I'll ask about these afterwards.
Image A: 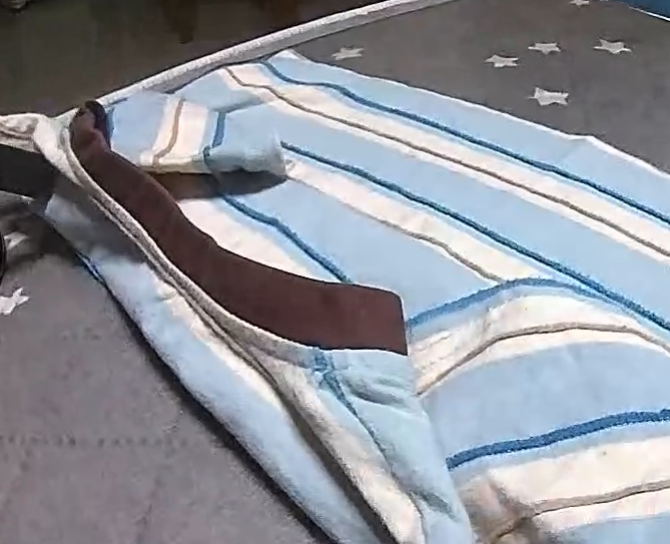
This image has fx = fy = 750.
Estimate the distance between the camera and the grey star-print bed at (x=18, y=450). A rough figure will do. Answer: 280 millimeters
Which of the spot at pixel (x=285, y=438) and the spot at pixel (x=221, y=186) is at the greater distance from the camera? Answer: the spot at pixel (x=221, y=186)
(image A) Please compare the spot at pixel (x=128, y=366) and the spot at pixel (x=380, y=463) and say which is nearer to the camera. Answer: the spot at pixel (x=380, y=463)
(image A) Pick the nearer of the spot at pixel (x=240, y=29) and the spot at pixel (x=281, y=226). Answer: the spot at pixel (x=281, y=226)
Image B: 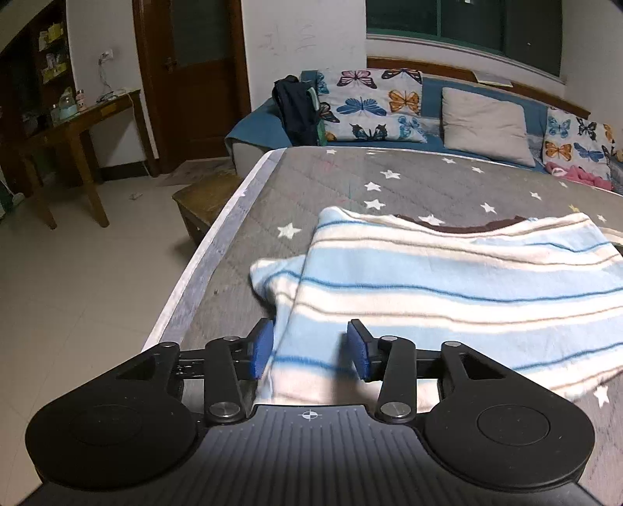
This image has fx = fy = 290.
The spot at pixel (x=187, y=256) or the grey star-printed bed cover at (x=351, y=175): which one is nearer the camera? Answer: the grey star-printed bed cover at (x=351, y=175)
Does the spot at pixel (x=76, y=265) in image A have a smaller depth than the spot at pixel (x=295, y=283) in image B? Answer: no
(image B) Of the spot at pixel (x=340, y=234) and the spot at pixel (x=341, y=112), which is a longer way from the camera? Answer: the spot at pixel (x=341, y=112)
